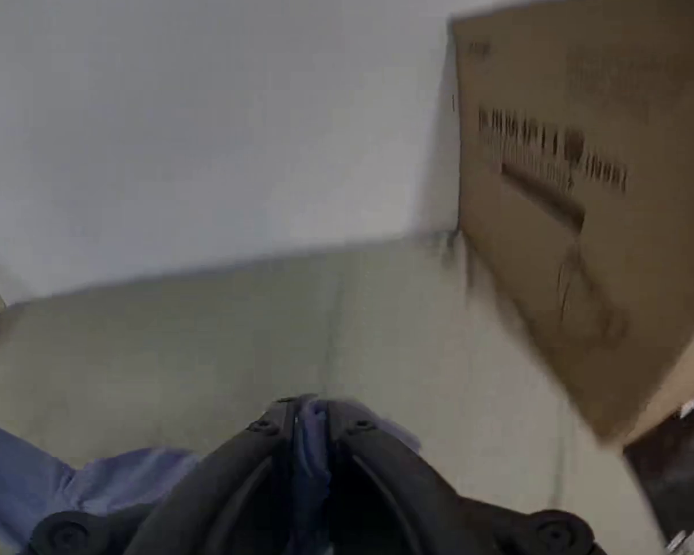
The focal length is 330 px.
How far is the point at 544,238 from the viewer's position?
17.05 inches

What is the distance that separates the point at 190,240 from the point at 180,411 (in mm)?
457

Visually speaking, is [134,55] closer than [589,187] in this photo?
No

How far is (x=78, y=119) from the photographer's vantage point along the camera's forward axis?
0.490 meters

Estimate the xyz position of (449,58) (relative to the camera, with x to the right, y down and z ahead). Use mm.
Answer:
(219, -436, 545)

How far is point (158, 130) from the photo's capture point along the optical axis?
54.8 cm

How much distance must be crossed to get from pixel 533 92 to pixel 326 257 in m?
0.466

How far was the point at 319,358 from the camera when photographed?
43.5 centimetres

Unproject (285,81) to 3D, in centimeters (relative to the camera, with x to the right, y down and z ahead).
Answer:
(-10.8, -37.2, 53.9)

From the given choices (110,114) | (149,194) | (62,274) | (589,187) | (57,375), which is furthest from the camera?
(62,274)

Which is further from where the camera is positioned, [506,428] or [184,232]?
[184,232]

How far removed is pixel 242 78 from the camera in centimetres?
52.2

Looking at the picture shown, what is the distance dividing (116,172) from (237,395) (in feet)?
1.877

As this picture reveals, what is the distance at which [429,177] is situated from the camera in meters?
0.693

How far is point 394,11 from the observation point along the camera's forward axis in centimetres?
48.0

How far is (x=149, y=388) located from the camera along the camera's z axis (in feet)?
1.329

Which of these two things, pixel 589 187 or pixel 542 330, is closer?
pixel 589 187

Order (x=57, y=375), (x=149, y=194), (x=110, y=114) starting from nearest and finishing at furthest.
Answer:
(x=57, y=375) < (x=110, y=114) < (x=149, y=194)

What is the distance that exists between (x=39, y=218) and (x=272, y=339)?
76.4 centimetres

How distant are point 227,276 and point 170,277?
15.6 cm

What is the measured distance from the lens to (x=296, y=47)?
504 mm

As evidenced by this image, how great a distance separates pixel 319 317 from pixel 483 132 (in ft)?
1.489

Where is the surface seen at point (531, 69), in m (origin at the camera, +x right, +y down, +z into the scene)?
(0.265, -0.284, 0.349)
